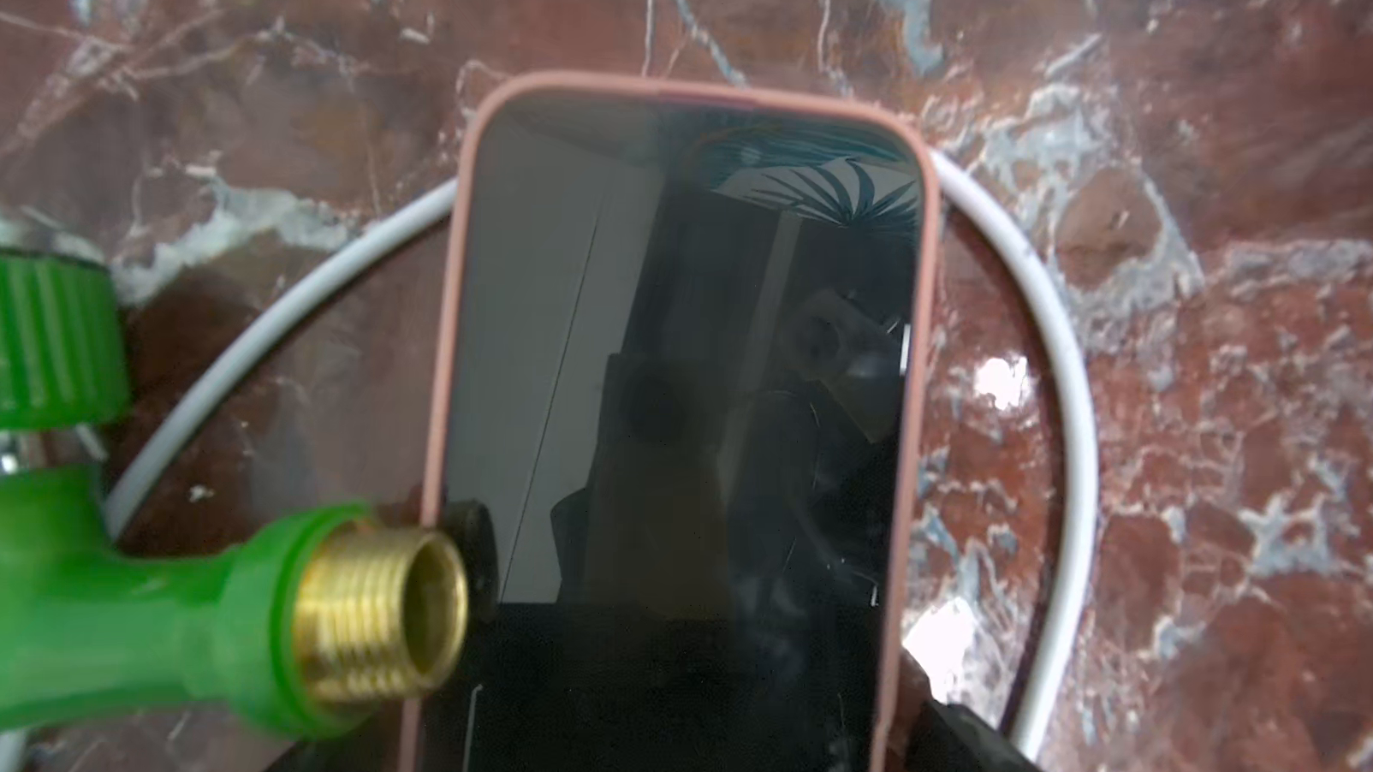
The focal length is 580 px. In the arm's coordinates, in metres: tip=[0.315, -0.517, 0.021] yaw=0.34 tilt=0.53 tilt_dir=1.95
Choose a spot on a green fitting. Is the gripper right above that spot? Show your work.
Green fitting: pixel (1, 586)
Where the gripper would land: (644, 729)
Error right in the image ≈ -0.085 m
Error up in the image ≈ 0.026 m
Image right, in the arm's axes = (cos(yaw), sin(yaw)) = (cos(0.34), sin(0.34)) = (0.943, 0.333)
Image up, in the arm's axes = (-sin(yaw), cos(yaw)) = (-0.333, 0.943)
Move = error right × image right + error up × image up = -0.085 × (0.943, 0.333) + 0.026 × (-0.333, 0.943) = (-0.089, -0.004) m
Goal = tip + move = (0.315, -0.517) + (-0.089, -0.004) = (0.226, -0.521) m
Distance to move = √((-0.089)² + (-0.004)²) = 0.089 m
Lined up (within 0.02 m)? 0.089 ≥ 0.02, so no
